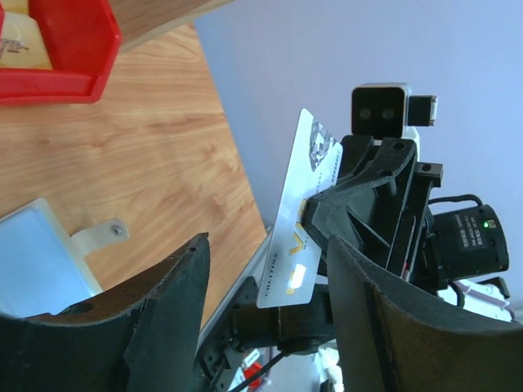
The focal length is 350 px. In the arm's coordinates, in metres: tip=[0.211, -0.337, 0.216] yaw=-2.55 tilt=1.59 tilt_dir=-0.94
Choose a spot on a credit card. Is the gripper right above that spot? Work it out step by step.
Credit card: pixel (286, 286)
Where the gripper would land: (266, 240)
Offset right in the image ≈ 0.025 m
Offset up in the image ≈ -0.009 m
Image right, in the arm's axes = (cos(yaw), sin(yaw)) = (cos(-2.55), sin(-2.55)) = (-0.830, -0.558)
Image up, in the arm's axes = (-sin(yaw), cos(yaw)) = (0.558, -0.830)
Move = offset right × image right + offset up × image up = 0.025 × (-0.830, -0.558) + (-0.009) × (0.558, -0.830) = (-0.026, -0.006) m
Goal = tip + move = (0.211, -0.337) + (-0.026, -0.006) = (0.185, -0.343) m
Distance to move = √((-0.026)² + (-0.006)²) = 0.027 m
Lined up (within 0.02 m)? 0.027 ≥ 0.02, so no
